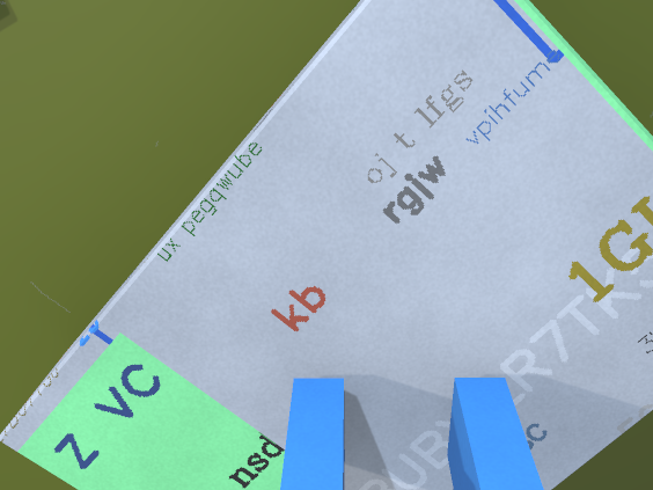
In the gripper's forward direction, the gap from the tips to the spot at pixel (36,270) measures 4.4 centimeters.
The distance separating the box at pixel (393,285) from the fingertips is 2.9 centimeters.
Aligning the claw with the spot at pixel (615,72) in the end effector's frame takes 5.4 centimeters right and 6.1 centimeters up.
The distance between the lens and the spot at pixel (507,45) is 11.1 centimeters.
Seen from the hand camera, aiming at the spot at pixel (507,45) calls for a shift up.
Relative to where the gripper currently aims, the spot at pixel (36,270) lies 9.5 centimeters left and 1.0 centimeters up.
